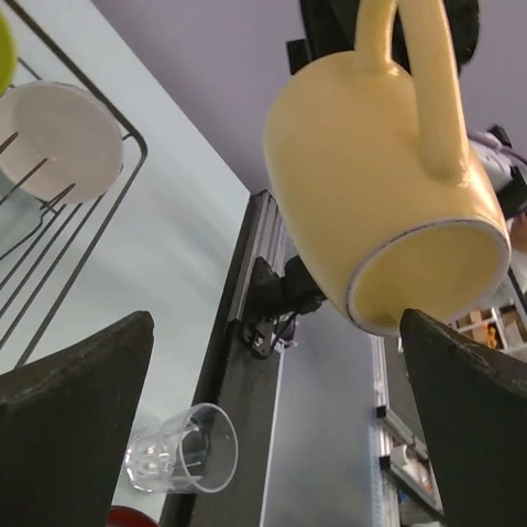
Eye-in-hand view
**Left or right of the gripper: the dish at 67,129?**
left

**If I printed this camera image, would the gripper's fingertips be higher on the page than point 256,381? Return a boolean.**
true

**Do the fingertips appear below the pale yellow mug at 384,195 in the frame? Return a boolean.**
true

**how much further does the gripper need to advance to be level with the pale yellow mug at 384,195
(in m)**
0.015

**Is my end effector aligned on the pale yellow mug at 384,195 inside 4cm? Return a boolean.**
false

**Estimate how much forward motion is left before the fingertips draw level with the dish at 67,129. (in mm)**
287

